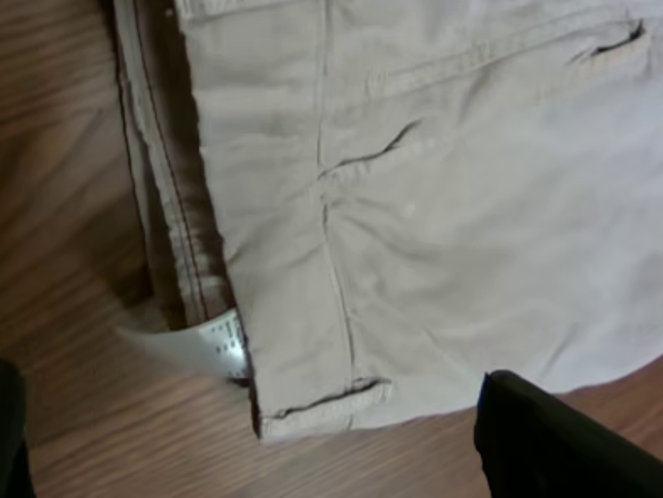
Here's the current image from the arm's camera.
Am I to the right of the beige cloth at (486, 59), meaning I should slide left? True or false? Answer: false
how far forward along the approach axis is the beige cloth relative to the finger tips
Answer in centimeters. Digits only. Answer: 13.6
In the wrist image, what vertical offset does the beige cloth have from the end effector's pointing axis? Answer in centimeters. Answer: 2.8 up
